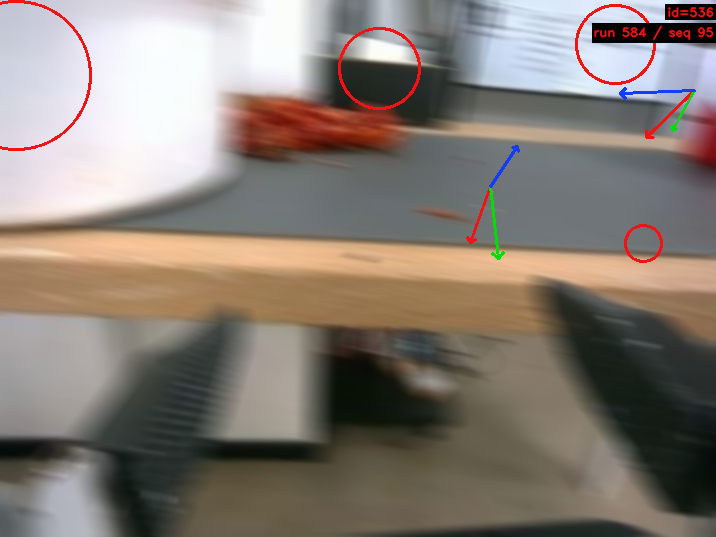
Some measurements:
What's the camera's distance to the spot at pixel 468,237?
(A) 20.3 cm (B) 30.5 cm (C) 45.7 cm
(A) 20.3 cm
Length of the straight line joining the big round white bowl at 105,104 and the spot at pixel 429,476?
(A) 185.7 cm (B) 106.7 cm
(B) 106.7 cm
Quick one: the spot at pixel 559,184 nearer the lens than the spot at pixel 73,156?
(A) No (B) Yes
(A) No
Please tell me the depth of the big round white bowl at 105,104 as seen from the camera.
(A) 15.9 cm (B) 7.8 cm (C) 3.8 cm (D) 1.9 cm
(A) 15.9 cm
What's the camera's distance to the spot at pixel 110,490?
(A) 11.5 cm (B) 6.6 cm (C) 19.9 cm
(B) 6.6 cm
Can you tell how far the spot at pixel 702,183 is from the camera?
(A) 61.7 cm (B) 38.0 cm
(B) 38.0 cm
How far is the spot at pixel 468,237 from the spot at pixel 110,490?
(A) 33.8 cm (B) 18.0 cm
(B) 18.0 cm
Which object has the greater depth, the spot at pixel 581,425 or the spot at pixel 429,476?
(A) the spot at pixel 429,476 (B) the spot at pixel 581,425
(B) the spot at pixel 581,425
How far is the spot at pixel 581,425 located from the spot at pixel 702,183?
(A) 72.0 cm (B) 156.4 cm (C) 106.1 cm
(C) 106.1 cm
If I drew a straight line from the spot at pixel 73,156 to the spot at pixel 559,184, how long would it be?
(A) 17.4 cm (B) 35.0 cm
(B) 35.0 cm
